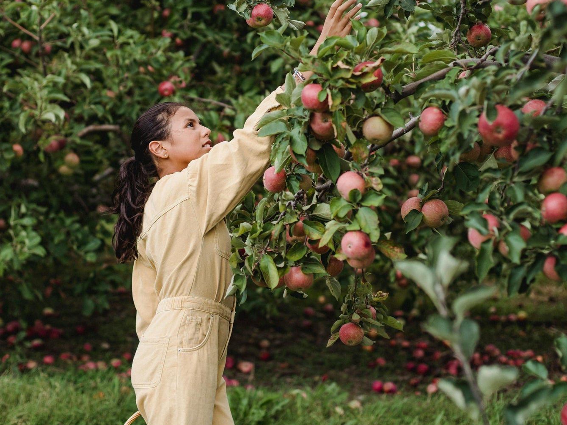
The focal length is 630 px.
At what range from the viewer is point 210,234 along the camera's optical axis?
6.14 feet

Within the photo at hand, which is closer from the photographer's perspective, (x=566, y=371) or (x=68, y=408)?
(x=566, y=371)

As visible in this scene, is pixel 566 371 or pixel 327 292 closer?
pixel 566 371

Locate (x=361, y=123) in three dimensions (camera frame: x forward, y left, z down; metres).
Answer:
(1.47, -0.19, -0.21)

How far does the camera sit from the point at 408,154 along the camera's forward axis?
374 cm

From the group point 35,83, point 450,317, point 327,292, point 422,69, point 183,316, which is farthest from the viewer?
point 327,292

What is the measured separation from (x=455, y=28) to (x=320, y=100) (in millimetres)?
755

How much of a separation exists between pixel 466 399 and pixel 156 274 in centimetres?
125

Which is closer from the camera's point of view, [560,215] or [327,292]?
[560,215]

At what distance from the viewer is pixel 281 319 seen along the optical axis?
5303 mm

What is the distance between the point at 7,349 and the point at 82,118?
1.68 metres

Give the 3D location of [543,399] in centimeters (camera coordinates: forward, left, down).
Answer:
(98, -41, 30)

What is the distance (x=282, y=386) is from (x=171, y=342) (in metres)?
2.24

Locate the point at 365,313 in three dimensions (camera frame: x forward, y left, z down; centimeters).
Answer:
(174, -23, 28)

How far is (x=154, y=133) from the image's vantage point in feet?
6.89

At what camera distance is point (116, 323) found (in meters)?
4.94

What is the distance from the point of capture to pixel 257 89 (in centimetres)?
352

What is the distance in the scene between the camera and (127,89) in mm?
3457

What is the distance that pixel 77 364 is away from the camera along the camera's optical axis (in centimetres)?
405

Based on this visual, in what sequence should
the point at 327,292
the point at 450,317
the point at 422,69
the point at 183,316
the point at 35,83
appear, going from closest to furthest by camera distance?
1. the point at 450,317
2. the point at 422,69
3. the point at 183,316
4. the point at 35,83
5. the point at 327,292

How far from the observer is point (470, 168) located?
149 centimetres

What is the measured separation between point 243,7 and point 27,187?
8.11 ft

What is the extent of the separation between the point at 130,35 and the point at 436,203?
233 cm
